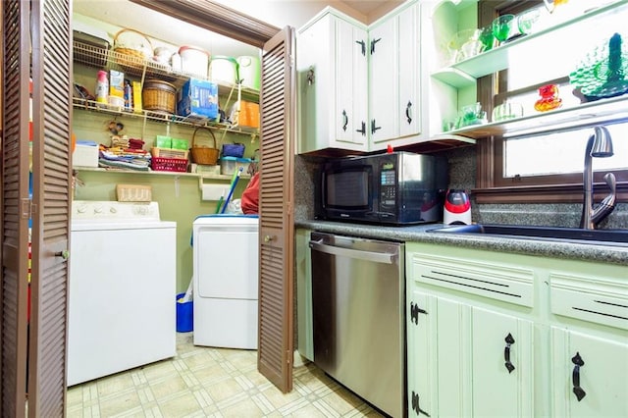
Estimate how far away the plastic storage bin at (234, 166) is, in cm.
296.1
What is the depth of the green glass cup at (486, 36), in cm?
152.6
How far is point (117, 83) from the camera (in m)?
2.334
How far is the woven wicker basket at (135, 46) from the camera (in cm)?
229.9
